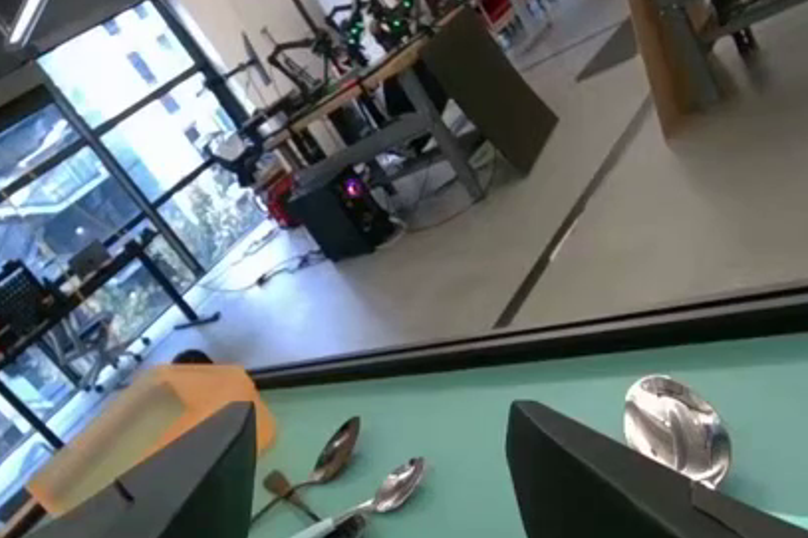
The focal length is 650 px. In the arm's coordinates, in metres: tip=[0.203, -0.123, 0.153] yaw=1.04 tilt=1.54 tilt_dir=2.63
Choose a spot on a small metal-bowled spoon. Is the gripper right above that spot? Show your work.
Small metal-bowled spoon: at (332, 461)
Spot straight below the gripper: below the picture
Gap right in the picture ~ -0.109 m
Gap up in the picture ~ 0.255 m
Picture right, in the arm's axes = (cos(yaw), sin(yaw)) = (cos(1.04), sin(1.04)) = (0.506, 0.862)
Picture up, in the arm's axes = (-sin(yaw), cos(yaw)) = (-0.862, 0.506)
Move = gap right * picture right + gap up * picture up = -0.109 * (0.506, 0.862) + 0.255 * (-0.862, 0.506) = (-0.275, 0.035) m
Goal = tip + move = (0.203, -0.123) + (-0.275, 0.035) = (-0.072, -0.088) m
Length of the move = sqrt((-0.275)**2 + 0.035**2) = 0.277 m
Lined up (within 0.02 m)? 0.277 >= 0.02, so no
